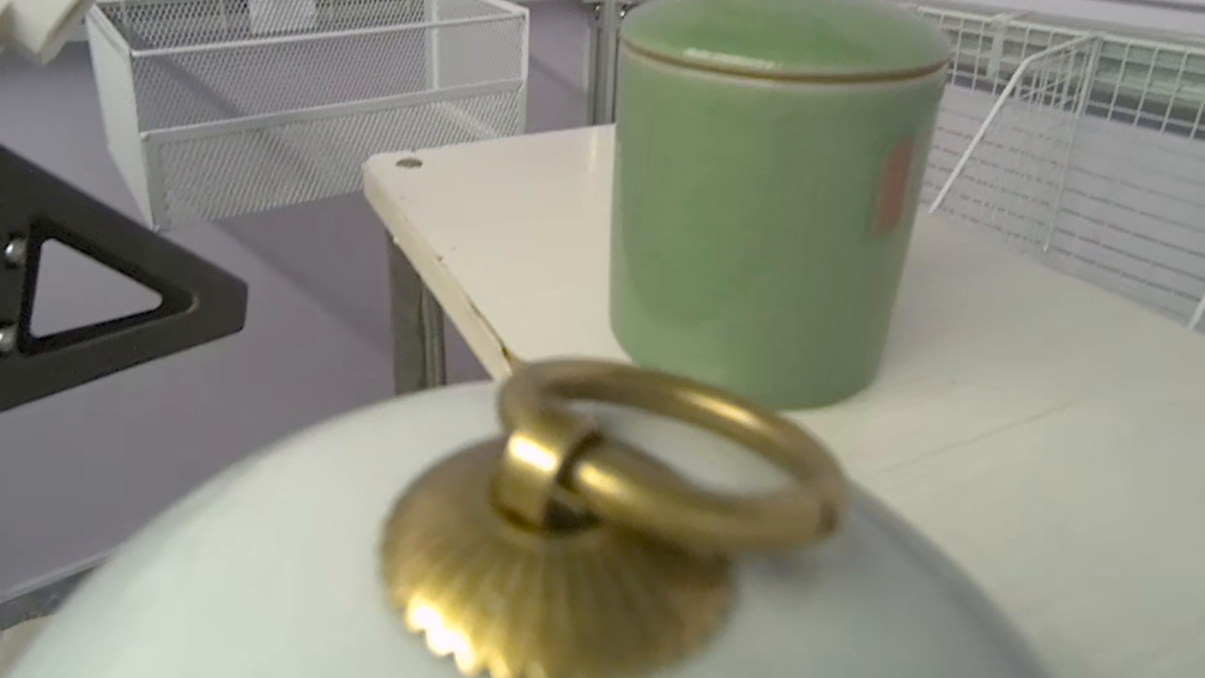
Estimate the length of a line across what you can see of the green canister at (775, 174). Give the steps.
Real span ≈ 7.2 cm
Endpoints: (617, 139), (917, 206)
Span in the image = √((917 - 617)² + (206 - 139)²) = 307 px
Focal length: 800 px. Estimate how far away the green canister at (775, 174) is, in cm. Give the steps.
Distance from the camera = focal length × real span / span in the image = 800 × 7.2 / 307 = 18.8 cm
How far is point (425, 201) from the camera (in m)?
0.327
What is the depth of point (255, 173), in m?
0.465
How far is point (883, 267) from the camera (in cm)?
19.5
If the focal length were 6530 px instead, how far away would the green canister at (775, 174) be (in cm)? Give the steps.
Distance from the camera = focal length × real span / span in the image = 6530 × 7.2 / 307 = 153.1 cm
